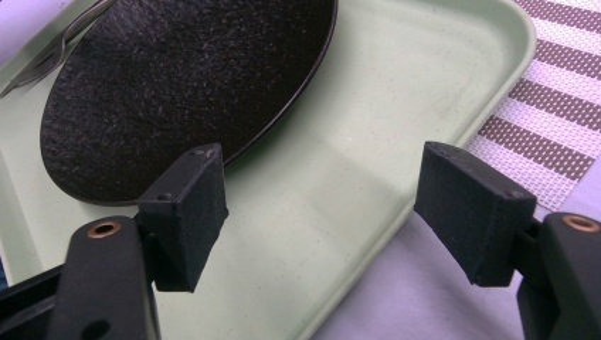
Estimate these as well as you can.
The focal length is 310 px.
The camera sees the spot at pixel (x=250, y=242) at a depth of 0.14 metres.
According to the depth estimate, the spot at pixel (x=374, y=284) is 0.12 metres from the camera.
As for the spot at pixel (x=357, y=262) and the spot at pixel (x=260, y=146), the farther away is the spot at pixel (x=260, y=146).
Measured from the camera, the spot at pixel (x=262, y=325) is 0.12 metres away.
